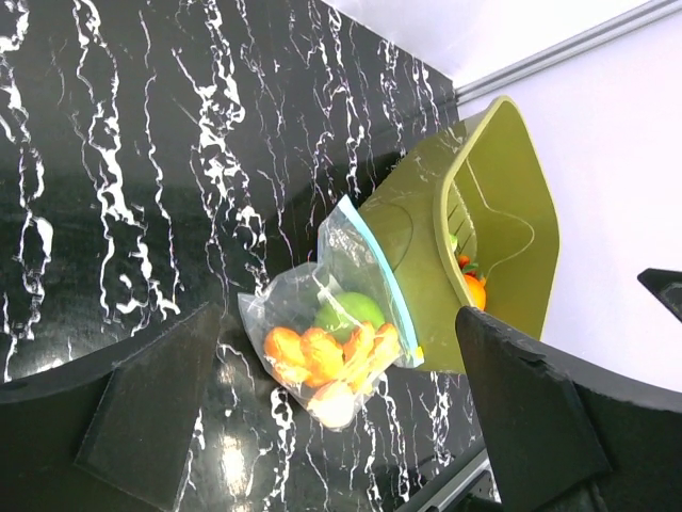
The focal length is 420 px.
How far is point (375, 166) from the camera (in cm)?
62.1
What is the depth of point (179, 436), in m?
0.117
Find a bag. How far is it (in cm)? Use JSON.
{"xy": [330, 324], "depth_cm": 40.4}
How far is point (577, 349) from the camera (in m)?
0.815
